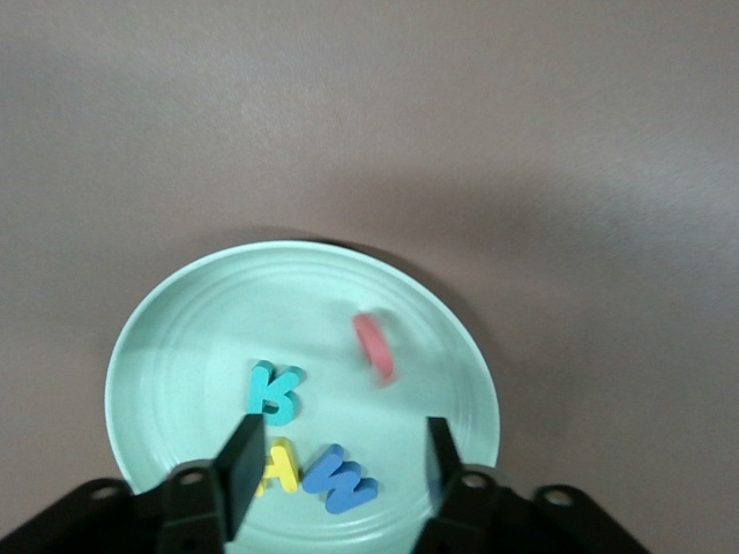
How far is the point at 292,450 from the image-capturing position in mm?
253

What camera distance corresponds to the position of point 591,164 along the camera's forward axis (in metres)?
0.210

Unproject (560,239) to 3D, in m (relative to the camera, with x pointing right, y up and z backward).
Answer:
(0.092, 0.021, -0.220)

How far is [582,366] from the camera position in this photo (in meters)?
0.237

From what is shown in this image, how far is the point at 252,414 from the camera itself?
159 mm

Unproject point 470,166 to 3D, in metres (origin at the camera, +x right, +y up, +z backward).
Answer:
(0.046, 0.055, -0.213)

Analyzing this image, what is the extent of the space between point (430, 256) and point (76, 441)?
0.236m

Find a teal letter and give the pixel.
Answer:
(275, 391)

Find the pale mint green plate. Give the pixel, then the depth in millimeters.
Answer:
[185, 346], 234 millimeters

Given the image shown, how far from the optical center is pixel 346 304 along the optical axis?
225 mm

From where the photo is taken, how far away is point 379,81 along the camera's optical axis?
204mm

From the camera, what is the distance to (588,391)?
24.1 centimetres

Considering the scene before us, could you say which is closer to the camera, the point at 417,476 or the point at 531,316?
the point at 531,316

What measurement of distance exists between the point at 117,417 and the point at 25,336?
7.5cm

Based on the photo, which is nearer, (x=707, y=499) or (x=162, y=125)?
(x=162, y=125)

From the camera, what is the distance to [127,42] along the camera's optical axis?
0.205 m

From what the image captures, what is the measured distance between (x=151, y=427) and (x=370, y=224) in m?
0.163

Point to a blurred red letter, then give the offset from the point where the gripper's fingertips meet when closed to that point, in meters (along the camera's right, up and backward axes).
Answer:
(374, 346), offset (0.011, 0.029, -0.065)

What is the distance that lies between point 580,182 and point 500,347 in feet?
0.299

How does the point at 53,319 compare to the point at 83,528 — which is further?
the point at 53,319

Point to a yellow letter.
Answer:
(280,465)
